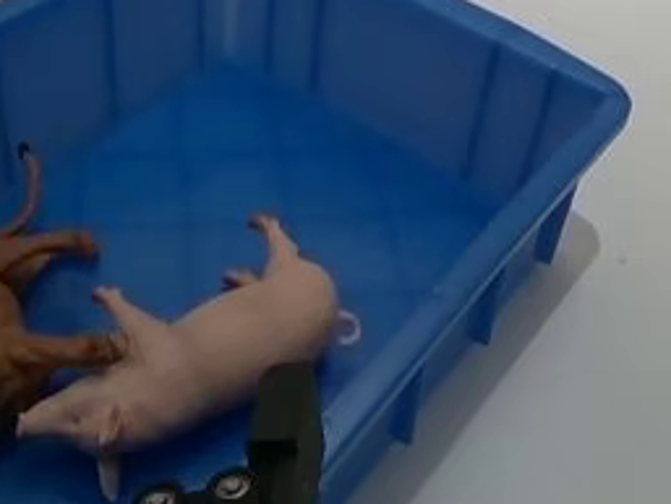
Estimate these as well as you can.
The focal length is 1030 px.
Could you estimate how far the box seen at <434, 27> is from the camera? Report lengths in centimeters. No need to be exact.
36 centimetres.
Could you estimate how far the pink doll seen at <210, 361> is from the camera? Report lengths in centimeters. No need to be exact.
30 centimetres.
Could you estimate how far pixel <533, 487> is from the camera? Report lengths in centimeters. No need to be exact.
32 centimetres.
Could you estimate how far pixel <661, 124> is from the camera? Report lengths in centimeters. No need to be exact.
44 centimetres.
Could you estimate how far pixel <6, 171> is from the camera? Report lengths in centimeters. No need to be exact.
36 centimetres.
Could you estimate how far pixel <144, 257> is from the camera? Report lengths in centimeters. No need to be exact.
36 centimetres.
farther from camera: pixel <63, 398> or pixel <186, 137>?
Pixel <186, 137>.
